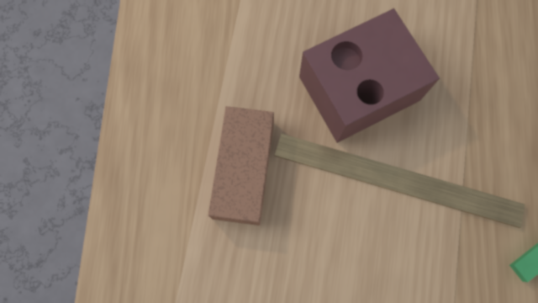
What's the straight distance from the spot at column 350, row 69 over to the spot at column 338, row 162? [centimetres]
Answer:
10.0 centimeters
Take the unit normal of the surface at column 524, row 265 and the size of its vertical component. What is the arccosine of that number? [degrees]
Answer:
0°
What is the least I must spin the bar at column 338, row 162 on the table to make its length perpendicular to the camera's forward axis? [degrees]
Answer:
17°
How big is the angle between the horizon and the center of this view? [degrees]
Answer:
76°
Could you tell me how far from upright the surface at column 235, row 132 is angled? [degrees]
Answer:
90°
